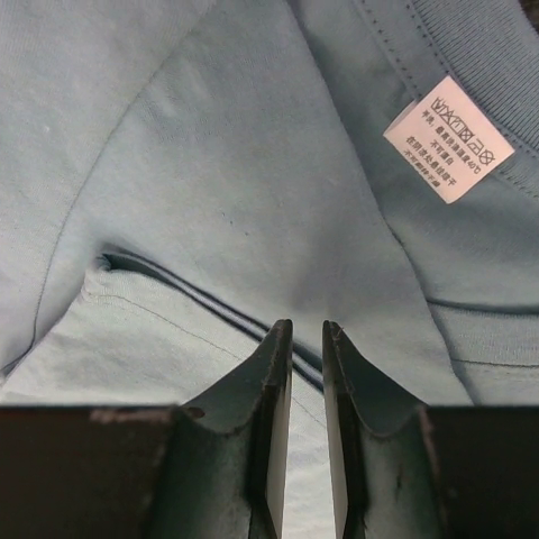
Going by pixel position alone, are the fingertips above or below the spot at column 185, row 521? The fingertips appear above the spot at column 185, row 521 in the 2D image.
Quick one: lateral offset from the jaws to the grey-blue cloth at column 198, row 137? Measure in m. Seen from the wrist camera, the grey-blue cloth at column 198, row 137 is offset from the fingertips by 0.033 meters left.
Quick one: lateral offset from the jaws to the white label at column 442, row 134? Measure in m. Seen from the wrist camera, the white label at column 442, row 134 is offset from the fingertips by 0.033 meters right.
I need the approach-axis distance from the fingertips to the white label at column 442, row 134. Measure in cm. In the gripper's forward direction, the gap from the tips to the white label at column 442, row 134 measures 1.1 centimeters.
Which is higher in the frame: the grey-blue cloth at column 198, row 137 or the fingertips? The grey-blue cloth at column 198, row 137 is higher in the frame.
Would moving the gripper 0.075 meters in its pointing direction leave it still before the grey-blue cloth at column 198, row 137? No.
